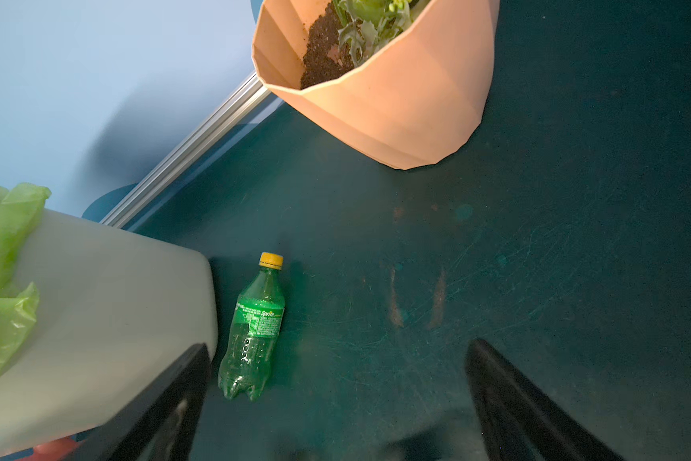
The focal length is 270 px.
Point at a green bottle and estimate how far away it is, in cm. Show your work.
Position in the image: (253, 331)
Edge pixels: (232, 321), (278, 333)
Apparent size = √((278 − 232)² + (333 − 321)²) = 48 px
Physical size ≈ 5.9 cm
Depth = focal length × physical size ÷ apparent size = 270 × 5.9 ÷ 48 = 33.2 cm
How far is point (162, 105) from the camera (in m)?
0.462
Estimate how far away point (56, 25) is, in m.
0.339
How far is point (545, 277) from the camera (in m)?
0.222
